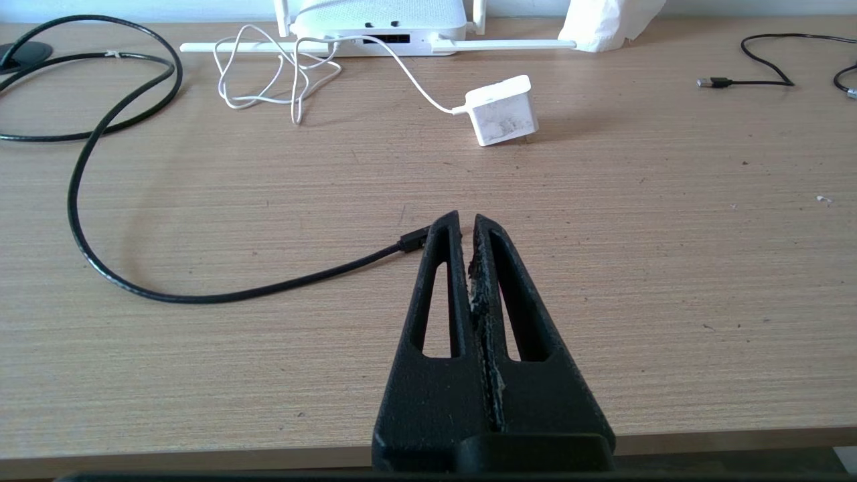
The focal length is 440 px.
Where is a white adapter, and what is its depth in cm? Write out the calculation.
Pixel: (498, 102)
Edges: (488, 85), (504, 140)
Apparent size = sqrt((504 - 488)^2 + (140 - 85)^2) = 57 px
Real size: about 5.0 cm
Depth = focal length * real size / apparent size = 440 * 5.0 / 57 = 38.6 cm
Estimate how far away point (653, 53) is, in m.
0.52
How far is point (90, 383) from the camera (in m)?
0.25
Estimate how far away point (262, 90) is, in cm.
44.3
